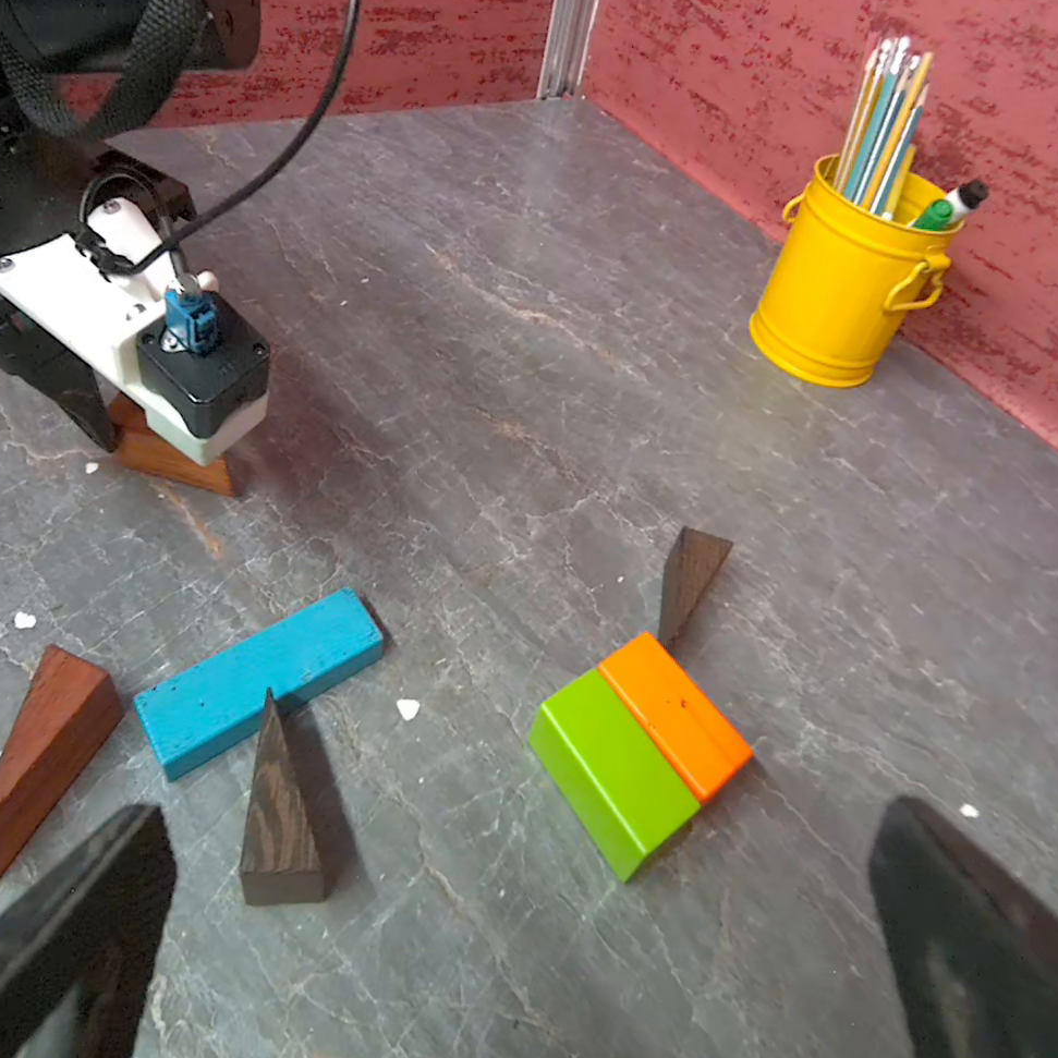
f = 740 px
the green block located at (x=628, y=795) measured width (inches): 1.5
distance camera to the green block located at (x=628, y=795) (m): 0.262
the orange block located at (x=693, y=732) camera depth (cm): 28.2
